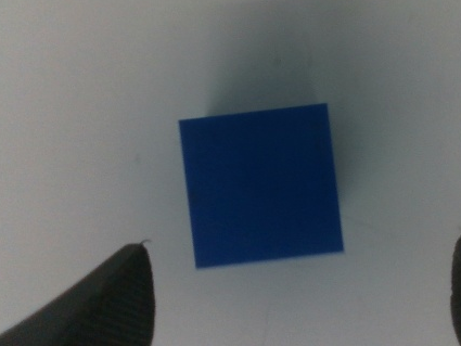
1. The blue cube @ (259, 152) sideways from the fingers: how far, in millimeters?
13 millimeters left
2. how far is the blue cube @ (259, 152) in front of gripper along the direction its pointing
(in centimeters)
about 5 centimeters
